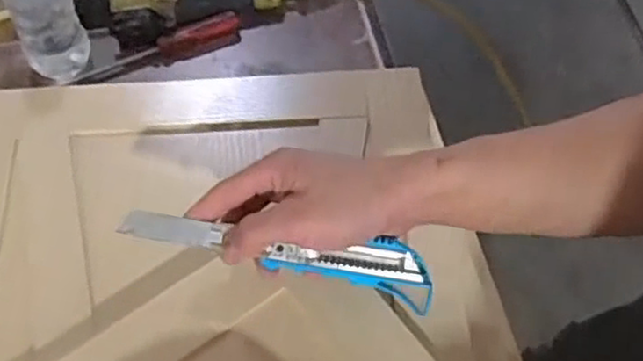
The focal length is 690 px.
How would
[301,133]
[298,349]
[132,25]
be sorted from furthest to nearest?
[132,25], [301,133], [298,349]

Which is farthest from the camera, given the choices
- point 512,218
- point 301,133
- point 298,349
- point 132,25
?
point 132,25

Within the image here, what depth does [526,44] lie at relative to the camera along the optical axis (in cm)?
180.0

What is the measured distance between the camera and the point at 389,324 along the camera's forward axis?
1.622ft

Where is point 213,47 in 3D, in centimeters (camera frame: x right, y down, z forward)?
(-11.1, -13.8, 71.1)

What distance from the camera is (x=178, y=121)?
1.881 ft

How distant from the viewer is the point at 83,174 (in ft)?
1.863

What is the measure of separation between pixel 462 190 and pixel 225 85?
10.23 inches

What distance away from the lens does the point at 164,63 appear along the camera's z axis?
0.696 meters

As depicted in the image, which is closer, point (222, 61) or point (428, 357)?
point (428, 357)

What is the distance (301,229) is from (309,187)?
0.087 ft

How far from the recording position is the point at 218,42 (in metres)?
0.712

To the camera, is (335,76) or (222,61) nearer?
(335,76)

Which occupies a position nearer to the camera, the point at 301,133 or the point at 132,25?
the point at 301,133

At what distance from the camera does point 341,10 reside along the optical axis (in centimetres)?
73.1

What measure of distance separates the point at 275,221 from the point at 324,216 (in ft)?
0.101

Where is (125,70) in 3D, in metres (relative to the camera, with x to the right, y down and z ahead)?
(-0.198, -0.112, 0.696)

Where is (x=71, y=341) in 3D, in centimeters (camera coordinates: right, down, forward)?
(-17.0, 10.9, 47.5)

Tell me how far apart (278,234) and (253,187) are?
3.8cm

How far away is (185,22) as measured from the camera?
0.709 meters

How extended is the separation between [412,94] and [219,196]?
0.736 feet

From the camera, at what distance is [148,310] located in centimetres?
47.8

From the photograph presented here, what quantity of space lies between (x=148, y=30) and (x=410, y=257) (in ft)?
1.299
